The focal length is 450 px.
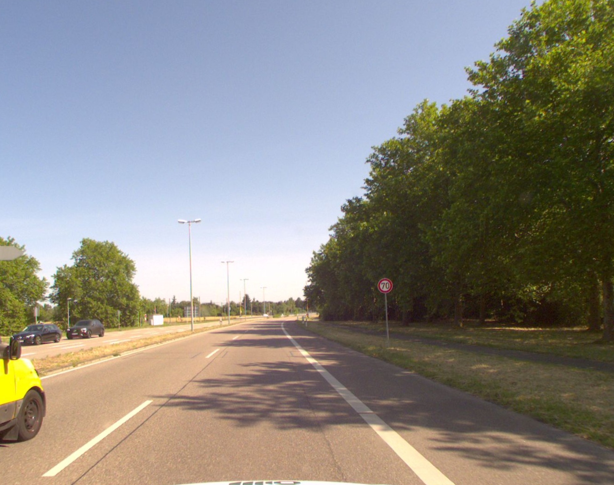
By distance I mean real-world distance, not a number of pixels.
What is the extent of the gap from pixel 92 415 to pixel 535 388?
7.92 m

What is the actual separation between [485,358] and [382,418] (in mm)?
9093

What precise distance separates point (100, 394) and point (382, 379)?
6189 mm

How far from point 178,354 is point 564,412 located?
543 inches

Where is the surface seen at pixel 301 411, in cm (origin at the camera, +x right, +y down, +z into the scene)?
(-11, 259, 675)

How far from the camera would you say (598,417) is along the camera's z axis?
6.04 m

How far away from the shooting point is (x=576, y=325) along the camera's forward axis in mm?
36588

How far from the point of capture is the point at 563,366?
11.8 metres

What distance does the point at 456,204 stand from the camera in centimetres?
2288

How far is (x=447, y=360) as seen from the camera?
14350mm

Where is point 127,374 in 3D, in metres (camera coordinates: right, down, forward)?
(-4.78, 3.42, 11.08)

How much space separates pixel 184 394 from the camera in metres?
8.35

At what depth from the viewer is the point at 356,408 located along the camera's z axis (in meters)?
7.09

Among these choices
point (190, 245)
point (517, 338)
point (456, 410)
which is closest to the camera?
point (456, 410)

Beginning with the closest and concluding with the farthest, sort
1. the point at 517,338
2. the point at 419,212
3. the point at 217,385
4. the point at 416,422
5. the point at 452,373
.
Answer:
1. the point at 416,422
2. the point at 217,385
3. the point at 452,373
4. the point at 517,338
5. the point at 419,212

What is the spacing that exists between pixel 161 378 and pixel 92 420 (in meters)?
4.36

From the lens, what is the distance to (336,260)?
173 feet

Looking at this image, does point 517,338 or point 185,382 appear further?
point 517,338

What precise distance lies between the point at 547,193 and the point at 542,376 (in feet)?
40.0

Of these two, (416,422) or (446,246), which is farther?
(446,246)

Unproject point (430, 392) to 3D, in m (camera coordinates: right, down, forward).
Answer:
(2.33, 2.86, 8.68)

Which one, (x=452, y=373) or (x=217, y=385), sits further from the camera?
(x=452, y=373)

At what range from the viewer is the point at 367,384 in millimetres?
9554
